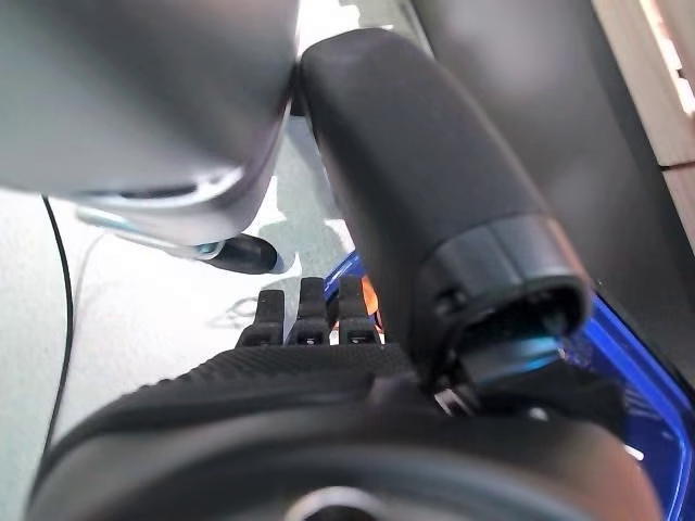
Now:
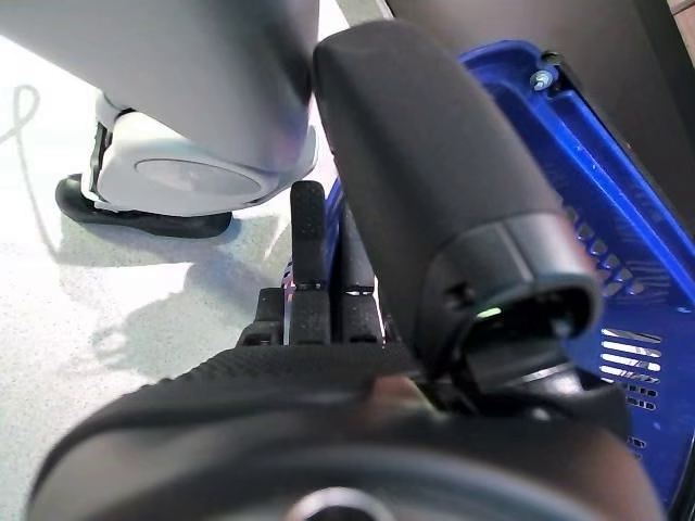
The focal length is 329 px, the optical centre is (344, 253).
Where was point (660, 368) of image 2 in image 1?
hidden
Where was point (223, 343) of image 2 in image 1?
hidden
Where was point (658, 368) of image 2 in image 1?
hidden
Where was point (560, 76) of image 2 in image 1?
hidden
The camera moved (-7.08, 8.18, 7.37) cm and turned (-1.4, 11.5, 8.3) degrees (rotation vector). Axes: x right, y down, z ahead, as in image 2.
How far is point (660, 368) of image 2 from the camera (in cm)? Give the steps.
Match in image 1: hidden, so can't triangulate
Depth ≈ 35.9 cm
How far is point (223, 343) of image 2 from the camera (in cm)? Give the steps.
Match in image 1: hidden, so can't triangulate
Depth ≈ 47.2 cm
